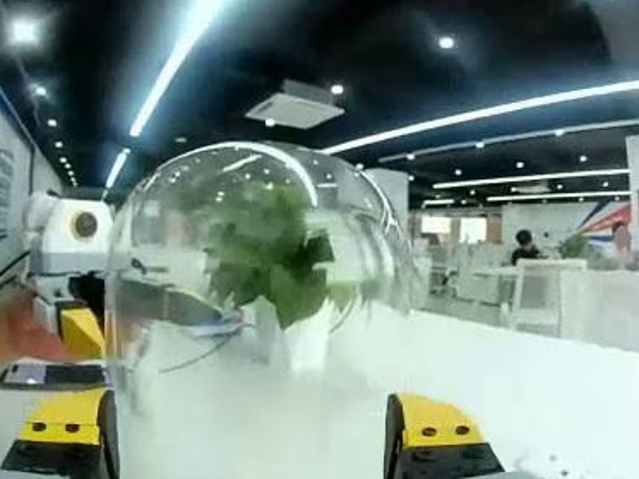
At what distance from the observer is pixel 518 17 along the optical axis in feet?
7.436

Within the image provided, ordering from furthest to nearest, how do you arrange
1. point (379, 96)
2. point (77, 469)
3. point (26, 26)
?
1. point (379, 96)
2. point (26, 26)
3. point (77, 469)

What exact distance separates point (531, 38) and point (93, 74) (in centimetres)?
448.5

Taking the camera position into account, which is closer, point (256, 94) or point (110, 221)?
point (110, 221)

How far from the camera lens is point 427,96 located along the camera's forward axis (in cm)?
373.4

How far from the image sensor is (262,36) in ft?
9.508

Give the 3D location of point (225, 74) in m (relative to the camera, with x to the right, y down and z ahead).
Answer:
(-0.955, -1.770, 3.487)

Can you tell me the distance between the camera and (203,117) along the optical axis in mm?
4444

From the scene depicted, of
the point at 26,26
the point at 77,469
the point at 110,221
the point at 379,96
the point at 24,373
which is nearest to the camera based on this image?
the point at 77,469

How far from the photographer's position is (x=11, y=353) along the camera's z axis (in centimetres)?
24.1

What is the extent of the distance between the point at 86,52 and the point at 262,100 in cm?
207.7

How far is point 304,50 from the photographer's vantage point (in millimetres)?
3099

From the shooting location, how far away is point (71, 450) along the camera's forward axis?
58 millimetres

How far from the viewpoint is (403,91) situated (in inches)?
145.29

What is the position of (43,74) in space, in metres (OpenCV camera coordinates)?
(-3.073, -1.913, 2.928)

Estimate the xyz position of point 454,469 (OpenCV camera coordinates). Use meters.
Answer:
(0.034, 0.053, 0.067)

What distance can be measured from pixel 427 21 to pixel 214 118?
3040 millimetres

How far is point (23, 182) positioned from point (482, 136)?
6.811m

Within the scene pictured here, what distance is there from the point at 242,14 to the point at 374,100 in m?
1.867

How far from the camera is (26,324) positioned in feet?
0.771

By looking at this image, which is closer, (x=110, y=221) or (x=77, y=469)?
(x=77, y=469)

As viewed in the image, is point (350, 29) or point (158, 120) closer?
point (350, 29)

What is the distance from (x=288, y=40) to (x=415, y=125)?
79.11 inches
